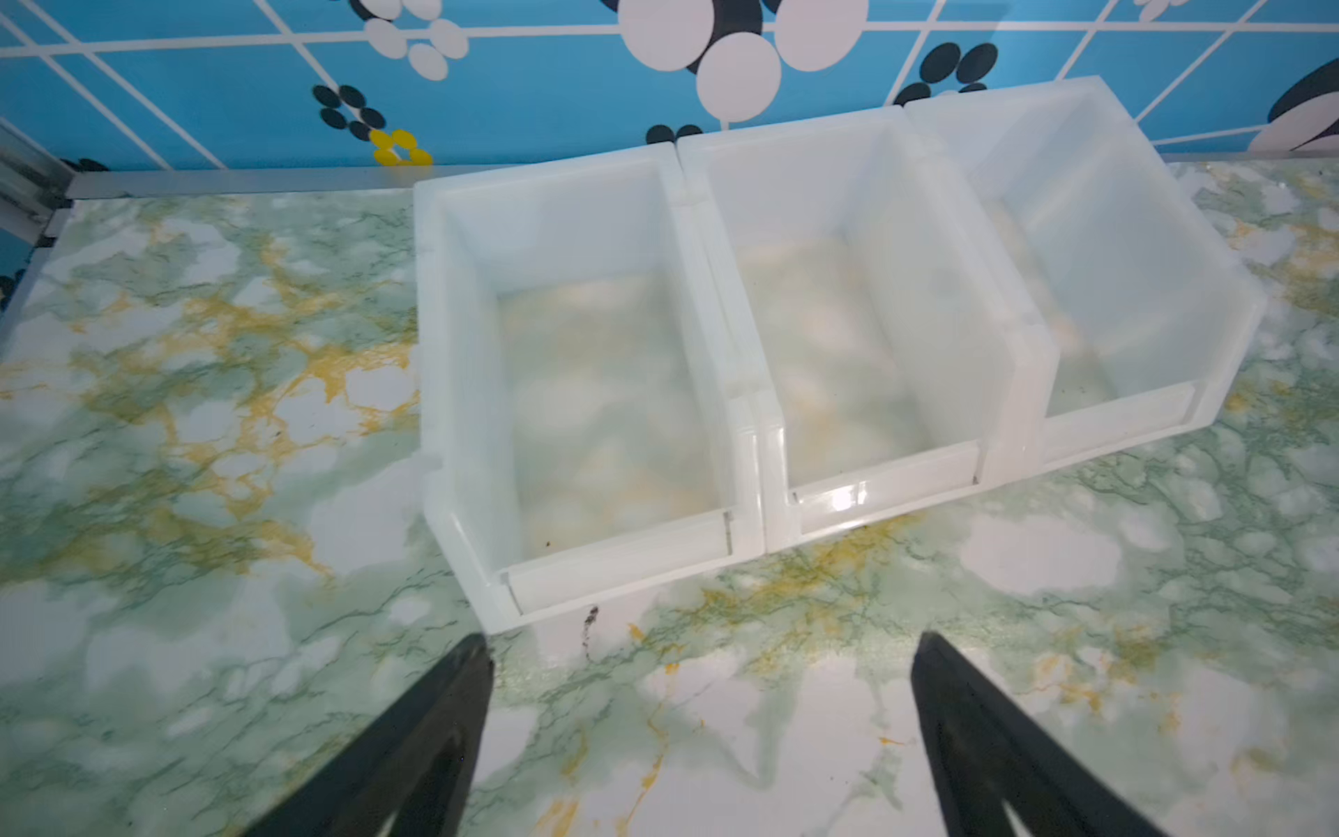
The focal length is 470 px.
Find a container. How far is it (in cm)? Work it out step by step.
Location: (724, 304)
Edges: (421, 417), (1202, 214)
Apparent span = √((1202 - 421)² + (417 - 214)²) = 807 px
Real span ≈ 36.1 cm
Distance = focal length × real span / apparent span = 470 × 36.1 / 807 = 21.0 cm
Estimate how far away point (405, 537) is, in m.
0.231
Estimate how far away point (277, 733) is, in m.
0.201
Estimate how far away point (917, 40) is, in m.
0.294
